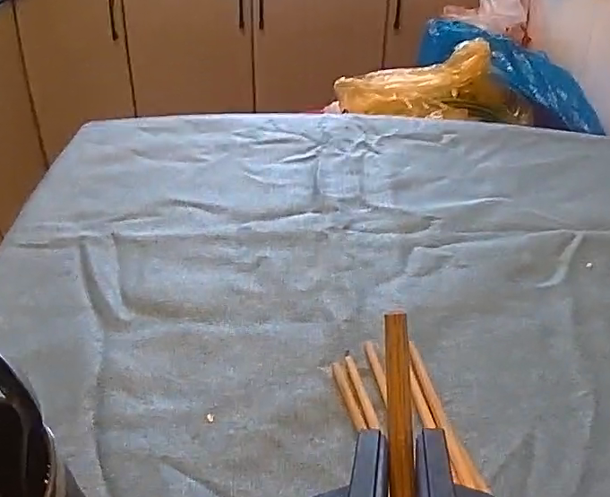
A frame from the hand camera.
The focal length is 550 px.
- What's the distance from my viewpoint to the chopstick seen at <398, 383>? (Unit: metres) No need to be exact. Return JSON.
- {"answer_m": 0.12}
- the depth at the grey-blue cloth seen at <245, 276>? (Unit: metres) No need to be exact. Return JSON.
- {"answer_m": 0.41}
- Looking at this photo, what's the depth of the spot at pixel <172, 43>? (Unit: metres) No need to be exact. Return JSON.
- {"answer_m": 1.47}
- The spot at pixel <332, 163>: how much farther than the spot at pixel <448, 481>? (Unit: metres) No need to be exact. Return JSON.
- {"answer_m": 0.44}
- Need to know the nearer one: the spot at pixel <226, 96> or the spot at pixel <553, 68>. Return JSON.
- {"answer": "spot at pixel <553, 68>"}
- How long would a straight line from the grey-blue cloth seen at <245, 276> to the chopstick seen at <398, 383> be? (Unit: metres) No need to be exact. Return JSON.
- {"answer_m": 0.30}
